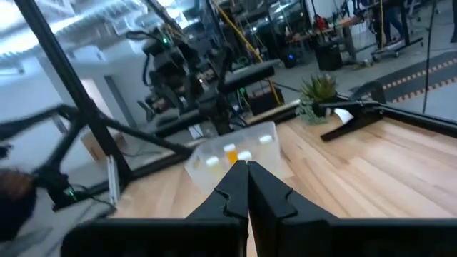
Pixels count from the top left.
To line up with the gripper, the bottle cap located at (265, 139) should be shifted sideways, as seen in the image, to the left.
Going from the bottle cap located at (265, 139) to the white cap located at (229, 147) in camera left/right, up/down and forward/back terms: 77 mm to the left, 20 mm down and 46 mm forward.
